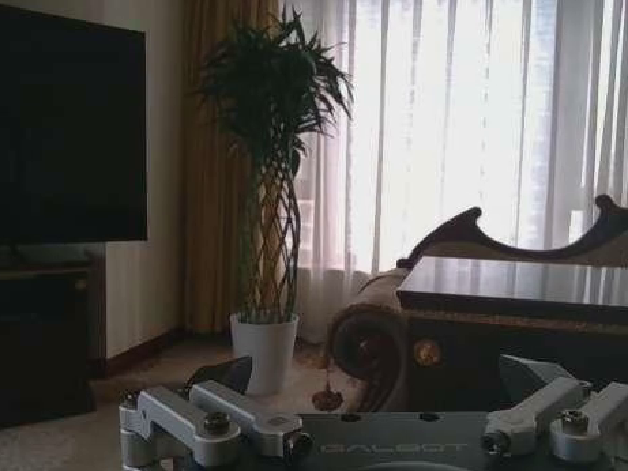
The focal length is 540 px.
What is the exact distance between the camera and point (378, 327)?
1568mm

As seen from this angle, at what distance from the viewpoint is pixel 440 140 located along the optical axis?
113.45 inches

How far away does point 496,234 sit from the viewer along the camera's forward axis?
110.59 inches

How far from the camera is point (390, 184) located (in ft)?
9.760

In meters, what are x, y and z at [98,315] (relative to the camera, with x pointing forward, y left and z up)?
(2.588, 1.013, -0.376)

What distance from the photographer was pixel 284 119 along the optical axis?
235.3cm

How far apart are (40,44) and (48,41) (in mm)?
32

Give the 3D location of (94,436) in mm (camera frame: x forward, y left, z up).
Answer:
(2013, 808, -743)

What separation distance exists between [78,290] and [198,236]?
1.005m

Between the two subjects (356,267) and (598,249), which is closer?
(598,249)

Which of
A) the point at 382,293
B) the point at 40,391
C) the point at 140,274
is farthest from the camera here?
the point at 140,274

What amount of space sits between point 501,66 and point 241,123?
142.6cm

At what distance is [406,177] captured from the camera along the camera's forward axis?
2.948 metres

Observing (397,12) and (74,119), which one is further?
(397,12)

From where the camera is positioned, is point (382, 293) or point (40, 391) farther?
point (40, 391)

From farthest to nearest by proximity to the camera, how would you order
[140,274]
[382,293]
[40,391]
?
1. [140,274]
2. [40,391]
3. [382,293]

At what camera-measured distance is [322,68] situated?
237.8 centimetres

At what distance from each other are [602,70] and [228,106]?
1896 millimetres

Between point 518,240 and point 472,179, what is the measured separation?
413 mm

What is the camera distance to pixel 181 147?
3115mm

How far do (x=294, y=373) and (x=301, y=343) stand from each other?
1.667ft

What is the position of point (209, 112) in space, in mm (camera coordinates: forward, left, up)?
(2997, 572, 679)

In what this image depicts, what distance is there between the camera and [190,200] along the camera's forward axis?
311.0 centimetres
